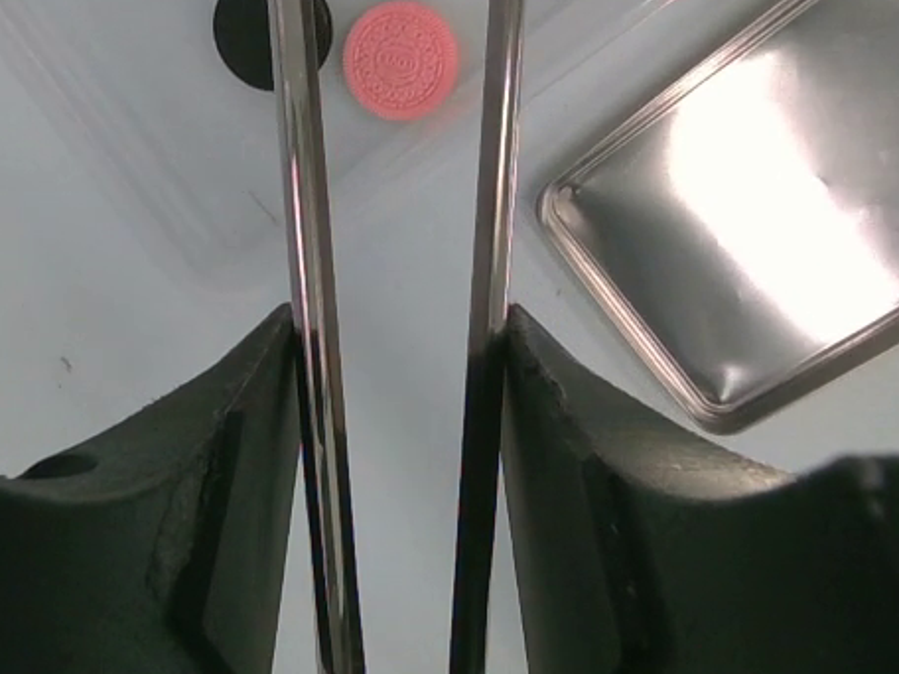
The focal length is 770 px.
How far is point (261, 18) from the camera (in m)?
0.29
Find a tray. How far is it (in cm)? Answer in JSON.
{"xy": [821, 194], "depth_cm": 27.0}
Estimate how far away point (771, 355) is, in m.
0.29
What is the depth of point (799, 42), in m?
0.26
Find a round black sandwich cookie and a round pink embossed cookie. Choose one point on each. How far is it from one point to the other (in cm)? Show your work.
Round black sandwich cookie: pixel (241, 26), depth: about 29.4 cm
Round pink embossed cookie: pixel (399, 50), depth: about 28.8 cm
Difference in the image plane: about 6.1 cm
Depth difference = 29.4 - 28.8 = 0.6 cm
Straight-line distance = sqrt(difference in the image plane^2 + depth difference^2) = sqrt(6.1^2 + 0.6^2) = 6.1 cm
